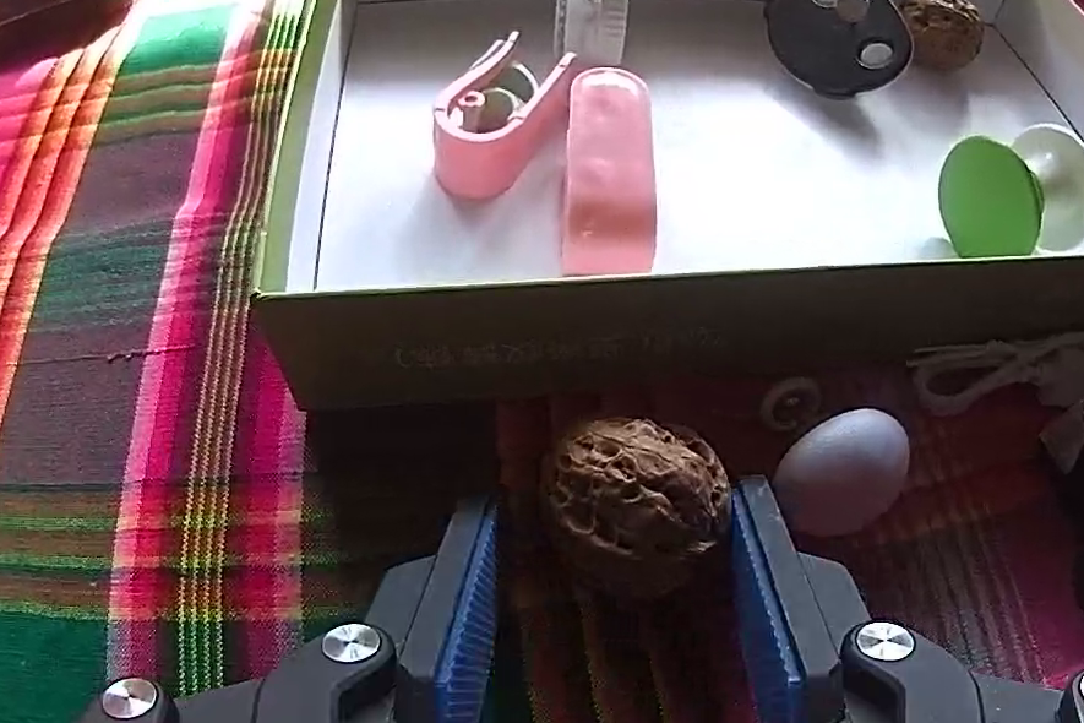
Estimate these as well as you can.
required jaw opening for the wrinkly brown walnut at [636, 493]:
2.8 centimetres
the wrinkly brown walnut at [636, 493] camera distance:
10.7 centimetres
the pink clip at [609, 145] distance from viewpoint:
15.0 centimetres
